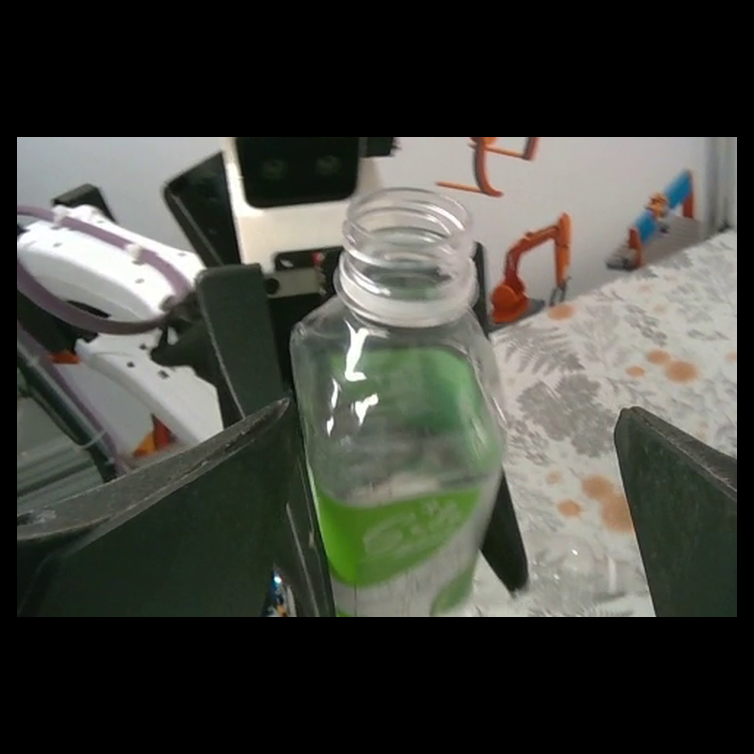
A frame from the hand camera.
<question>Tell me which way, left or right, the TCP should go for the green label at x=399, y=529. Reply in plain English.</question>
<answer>With the gripper as reference, the green label at x=399, y=529 sits to the left.</answer>
